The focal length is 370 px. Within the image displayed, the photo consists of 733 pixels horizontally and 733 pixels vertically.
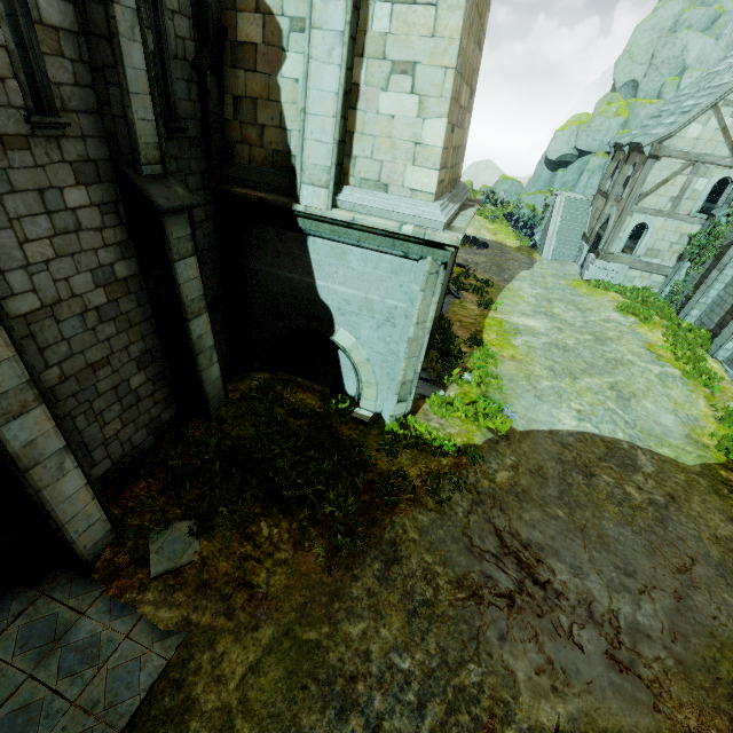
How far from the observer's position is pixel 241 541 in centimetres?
662

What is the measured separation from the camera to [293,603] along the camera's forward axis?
242 inches

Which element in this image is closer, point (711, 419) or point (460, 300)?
point (711, 419)

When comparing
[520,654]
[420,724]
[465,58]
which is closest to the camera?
[420,724]

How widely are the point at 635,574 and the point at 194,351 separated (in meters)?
9.93

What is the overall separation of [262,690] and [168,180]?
8047mm

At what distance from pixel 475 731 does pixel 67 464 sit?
6.94 meters

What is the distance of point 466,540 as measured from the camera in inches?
291

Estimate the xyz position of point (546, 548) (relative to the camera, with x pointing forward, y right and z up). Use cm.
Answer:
(763, 375, -378)

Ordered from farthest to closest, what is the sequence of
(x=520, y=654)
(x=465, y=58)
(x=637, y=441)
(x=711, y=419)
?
(x=711, y=419)
(x=637, y=441)
(x=465, y=58)
(x=520, y=654)

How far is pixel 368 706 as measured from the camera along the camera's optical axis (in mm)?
5246

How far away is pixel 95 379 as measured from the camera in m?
6.30

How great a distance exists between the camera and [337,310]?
28.2 feet

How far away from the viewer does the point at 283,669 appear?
5.49 meters

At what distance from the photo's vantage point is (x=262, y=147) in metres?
7.50

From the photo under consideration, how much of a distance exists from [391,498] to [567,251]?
1052 inches

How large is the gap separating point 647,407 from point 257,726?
13514 millimetres

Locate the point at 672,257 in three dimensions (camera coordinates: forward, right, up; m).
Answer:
(21.42, 17.91, 6.39)

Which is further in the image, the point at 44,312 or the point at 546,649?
the point at 546,649

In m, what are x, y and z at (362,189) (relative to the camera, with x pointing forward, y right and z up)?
(7.13, -0.08, 3.44)

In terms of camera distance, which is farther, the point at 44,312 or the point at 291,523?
the point at 291,523

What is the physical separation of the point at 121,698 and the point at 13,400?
4.20 m

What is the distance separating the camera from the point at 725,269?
17.3 metres
